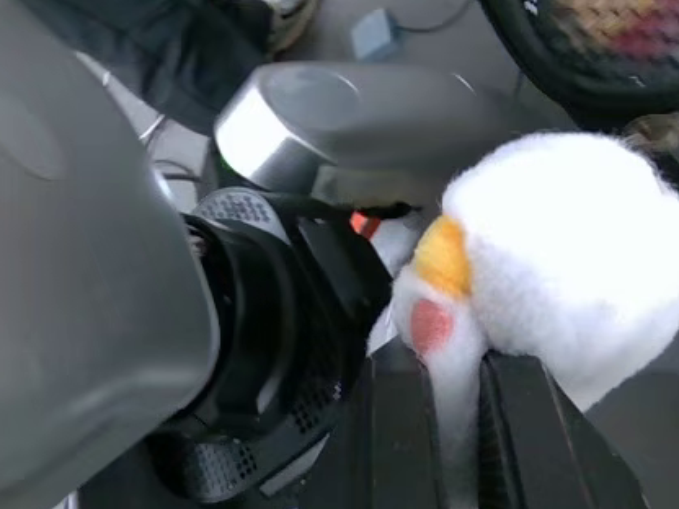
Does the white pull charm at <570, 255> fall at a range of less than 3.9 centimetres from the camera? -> nope
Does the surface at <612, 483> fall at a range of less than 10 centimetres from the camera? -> yep
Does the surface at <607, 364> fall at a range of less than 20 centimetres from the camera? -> yep
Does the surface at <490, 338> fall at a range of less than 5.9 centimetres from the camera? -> nope
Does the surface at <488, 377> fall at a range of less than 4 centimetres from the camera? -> nope
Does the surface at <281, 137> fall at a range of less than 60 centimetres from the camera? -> yep
